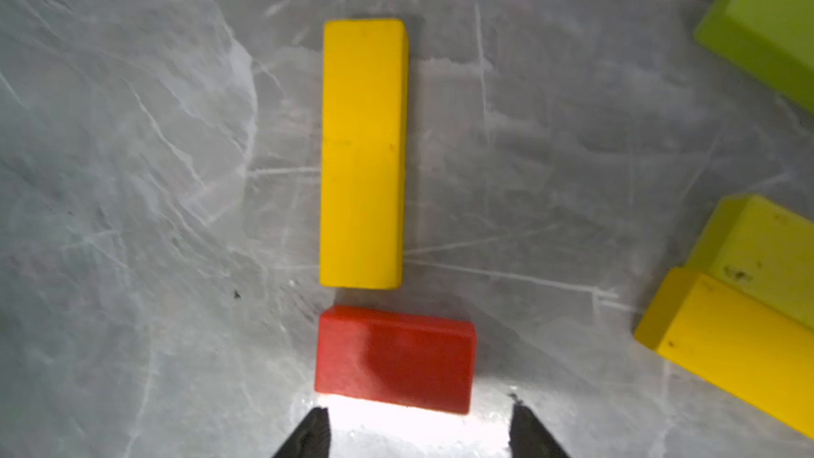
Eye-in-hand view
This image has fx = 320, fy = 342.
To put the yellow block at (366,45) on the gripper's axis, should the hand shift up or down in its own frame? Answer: Shift up.
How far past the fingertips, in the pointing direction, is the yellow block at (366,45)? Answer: 6.8 cm more.
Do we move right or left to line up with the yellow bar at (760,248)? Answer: The answer is right.
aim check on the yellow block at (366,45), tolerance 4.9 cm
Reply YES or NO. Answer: NO
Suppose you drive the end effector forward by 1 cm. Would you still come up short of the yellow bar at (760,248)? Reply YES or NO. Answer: YES
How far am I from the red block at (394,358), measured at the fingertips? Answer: Distance is 2.6 cm.
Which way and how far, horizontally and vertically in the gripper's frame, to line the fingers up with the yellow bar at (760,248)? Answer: You'd move 11.7 cm right and 4.0 cm up.
